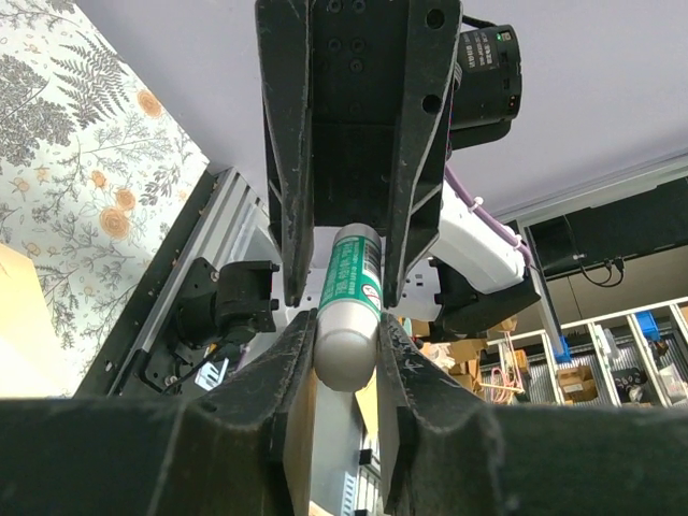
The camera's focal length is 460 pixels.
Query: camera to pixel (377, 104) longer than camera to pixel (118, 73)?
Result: No
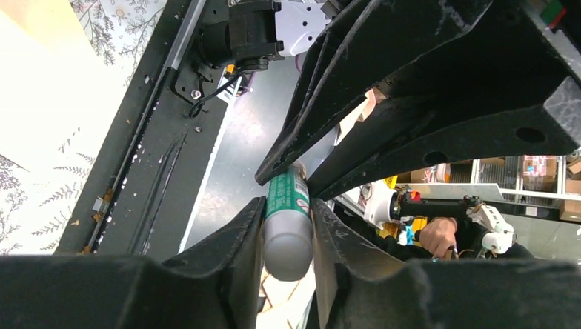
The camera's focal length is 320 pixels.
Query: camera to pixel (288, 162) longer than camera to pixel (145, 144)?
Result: No
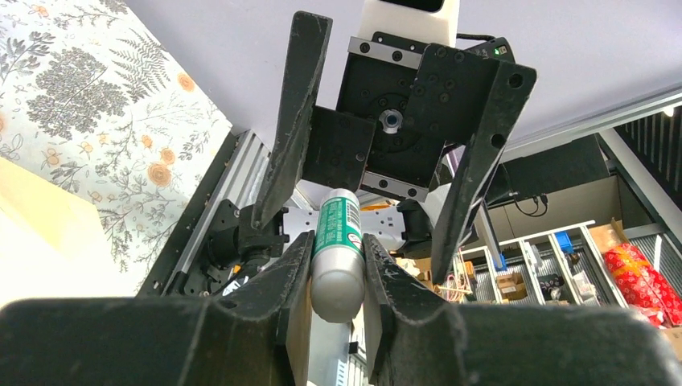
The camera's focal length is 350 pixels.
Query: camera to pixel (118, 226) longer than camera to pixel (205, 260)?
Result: Yes
